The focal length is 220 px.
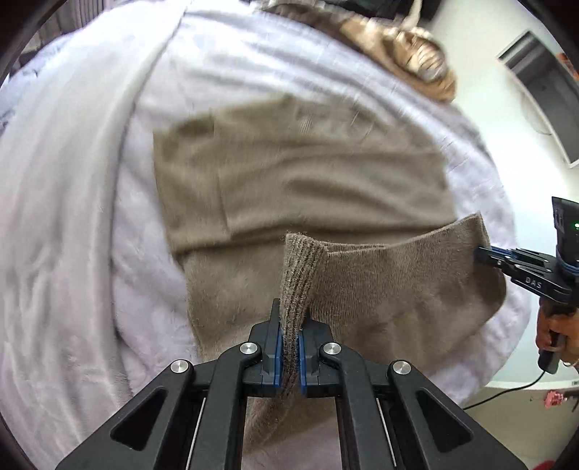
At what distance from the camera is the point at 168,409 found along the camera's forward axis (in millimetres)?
45

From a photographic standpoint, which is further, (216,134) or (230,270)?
(216,134)

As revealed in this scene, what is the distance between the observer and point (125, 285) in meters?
0.175

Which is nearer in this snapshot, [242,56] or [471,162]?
[242,56]

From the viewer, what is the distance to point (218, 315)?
0.604 feet

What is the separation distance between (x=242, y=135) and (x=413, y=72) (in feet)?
1.697

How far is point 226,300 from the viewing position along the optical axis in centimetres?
18.8

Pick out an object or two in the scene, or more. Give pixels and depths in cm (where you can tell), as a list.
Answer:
- pale lilac blanket [72, 217]
- brown patterned cloth [416, 50]
- taupe knit sweater [304, 173]: 25.3 cm

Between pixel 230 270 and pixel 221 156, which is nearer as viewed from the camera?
pixel 230 270

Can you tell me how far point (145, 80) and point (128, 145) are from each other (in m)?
0.143

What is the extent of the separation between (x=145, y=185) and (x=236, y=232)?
12.6cm

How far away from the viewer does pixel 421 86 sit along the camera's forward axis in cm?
40.3

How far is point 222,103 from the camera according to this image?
0.260m

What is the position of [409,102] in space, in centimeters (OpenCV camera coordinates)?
(26.1, -31.8, 36.8)

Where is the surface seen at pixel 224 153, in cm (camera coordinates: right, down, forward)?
(-7.7, -10.8, 23.8)

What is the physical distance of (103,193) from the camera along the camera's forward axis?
0.178 meters

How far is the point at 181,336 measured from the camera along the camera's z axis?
175mm

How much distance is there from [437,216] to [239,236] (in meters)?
0.296
